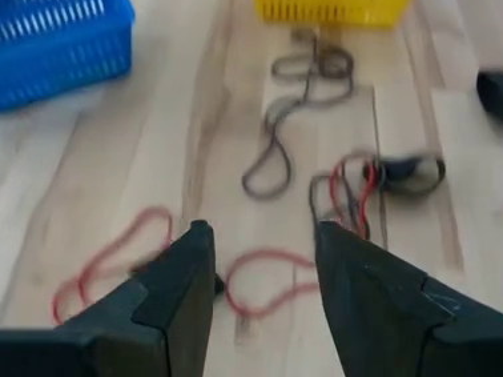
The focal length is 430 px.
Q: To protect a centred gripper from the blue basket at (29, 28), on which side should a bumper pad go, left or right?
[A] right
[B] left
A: B
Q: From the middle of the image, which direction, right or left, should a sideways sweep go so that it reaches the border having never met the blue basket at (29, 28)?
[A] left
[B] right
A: B
